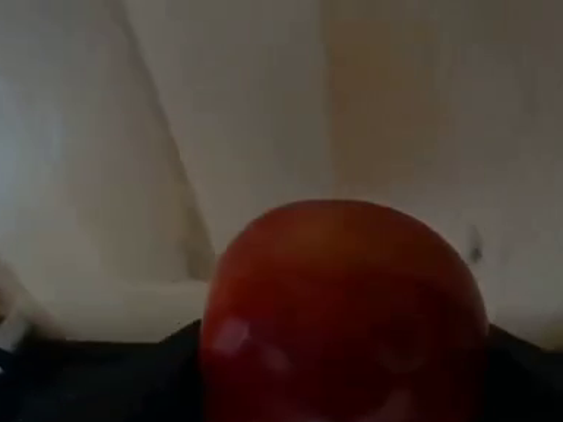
From the tips of the fingers, how far is it to the red apple at (339, 340)? Use a full sentence.
Measured from the fingertips, the red apple at (339, 340) is 35 millimeters away.
